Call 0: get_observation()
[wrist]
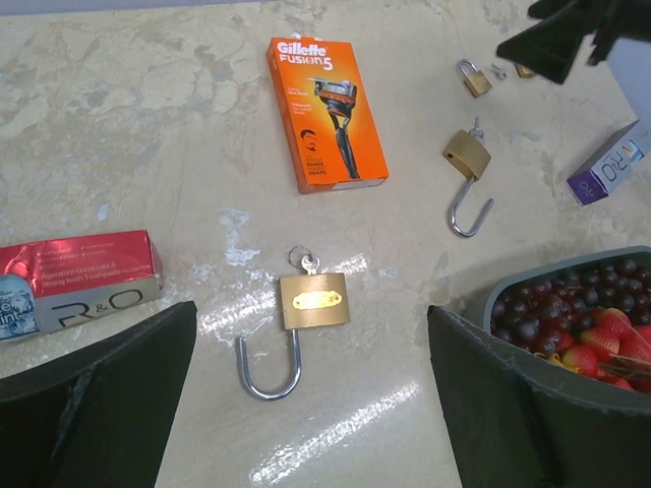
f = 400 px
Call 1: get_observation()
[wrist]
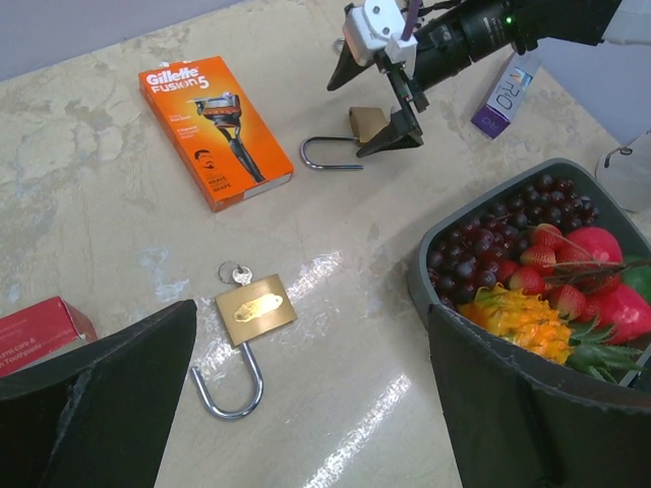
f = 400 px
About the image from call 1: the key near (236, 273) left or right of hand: left
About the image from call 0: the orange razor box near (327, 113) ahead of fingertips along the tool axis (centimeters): 31.8
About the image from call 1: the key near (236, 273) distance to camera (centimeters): 39.5
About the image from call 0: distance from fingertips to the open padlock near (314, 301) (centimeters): 23.2
